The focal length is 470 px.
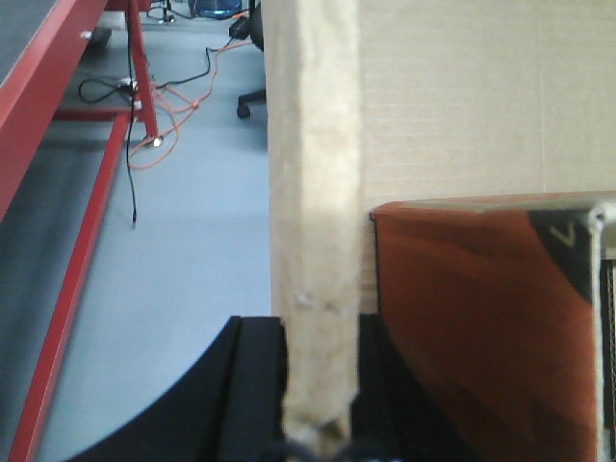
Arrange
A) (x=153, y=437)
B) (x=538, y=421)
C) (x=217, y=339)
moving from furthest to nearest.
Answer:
(x=538, y=421) > (x=217, y=339) > (x=153, y=437)

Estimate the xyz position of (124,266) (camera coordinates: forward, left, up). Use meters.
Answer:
(1.388, 0.503, -0.162)

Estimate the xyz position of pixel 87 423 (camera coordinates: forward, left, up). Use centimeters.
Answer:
(111.8, 49.1, -49.9)

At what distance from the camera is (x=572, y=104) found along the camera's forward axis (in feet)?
0.899

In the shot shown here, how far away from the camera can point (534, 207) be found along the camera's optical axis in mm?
125

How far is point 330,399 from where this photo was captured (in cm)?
8.5

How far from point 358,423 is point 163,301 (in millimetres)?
1297

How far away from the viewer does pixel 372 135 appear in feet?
0.848

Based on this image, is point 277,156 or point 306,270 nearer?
point 306,270

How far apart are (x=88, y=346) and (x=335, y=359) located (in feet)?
4.235

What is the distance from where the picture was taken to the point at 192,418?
7.5 centimetres

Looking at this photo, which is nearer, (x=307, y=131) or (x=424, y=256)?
(x=307, y=131)

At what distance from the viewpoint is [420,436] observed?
0.237 feet

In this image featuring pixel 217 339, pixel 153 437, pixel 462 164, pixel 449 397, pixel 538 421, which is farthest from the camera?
pixel 462 164

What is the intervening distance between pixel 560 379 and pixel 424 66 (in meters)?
0.182

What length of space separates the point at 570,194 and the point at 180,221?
136.9 cm

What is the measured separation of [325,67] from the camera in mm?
89

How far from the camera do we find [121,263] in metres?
1.408

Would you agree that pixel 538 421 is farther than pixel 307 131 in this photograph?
Yes

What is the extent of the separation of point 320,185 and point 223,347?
3.8 centimetres

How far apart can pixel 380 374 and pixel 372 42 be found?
0.696 feet

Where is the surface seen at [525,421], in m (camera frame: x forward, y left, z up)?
(0.139, -0.066, -0.061)

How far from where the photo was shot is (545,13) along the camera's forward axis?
0.272 metres
